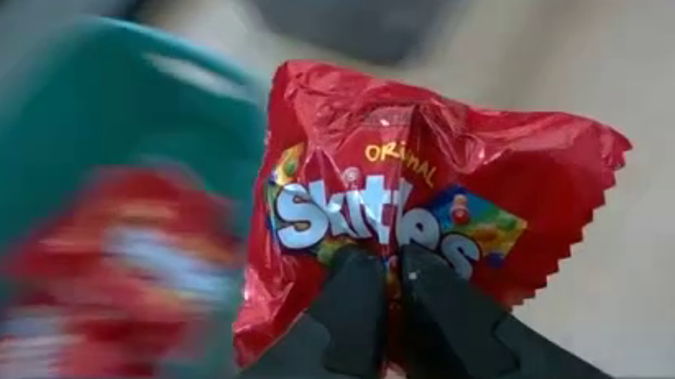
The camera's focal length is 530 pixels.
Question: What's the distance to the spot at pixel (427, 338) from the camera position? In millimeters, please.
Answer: Roughly 77 millimeters from the viewpoint.

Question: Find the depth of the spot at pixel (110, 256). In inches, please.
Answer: Roughly 9.3 inches from the viewpoint.

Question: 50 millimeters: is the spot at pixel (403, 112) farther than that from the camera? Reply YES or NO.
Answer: YES

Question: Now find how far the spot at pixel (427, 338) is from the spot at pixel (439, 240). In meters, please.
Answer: Estimated: 0.032 meters.

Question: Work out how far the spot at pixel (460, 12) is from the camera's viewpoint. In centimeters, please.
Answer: The depth is 28.2 centimeters.

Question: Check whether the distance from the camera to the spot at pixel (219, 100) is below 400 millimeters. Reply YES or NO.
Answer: YES

